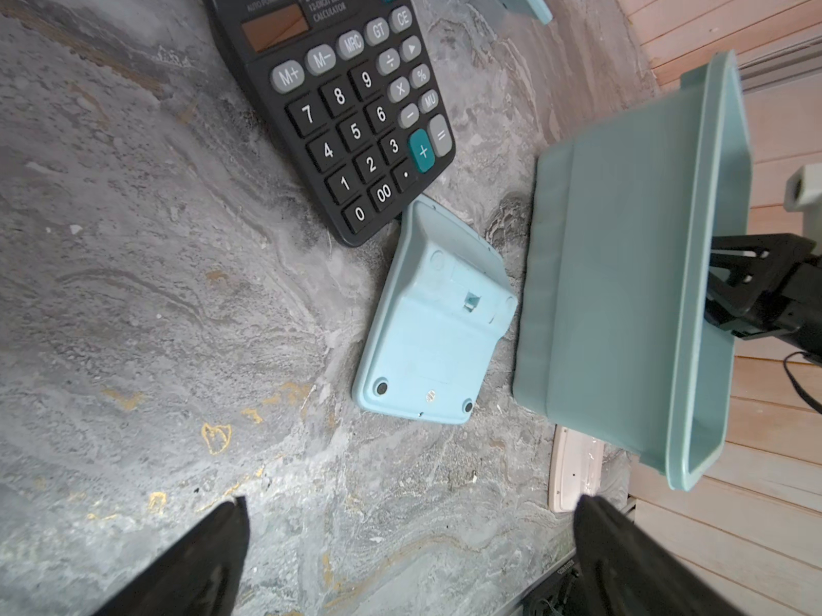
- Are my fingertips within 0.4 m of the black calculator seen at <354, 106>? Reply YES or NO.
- YES
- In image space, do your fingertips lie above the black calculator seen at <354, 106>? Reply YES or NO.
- NO
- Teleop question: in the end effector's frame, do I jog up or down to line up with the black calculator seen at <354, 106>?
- up
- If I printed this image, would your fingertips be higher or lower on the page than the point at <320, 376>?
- lower
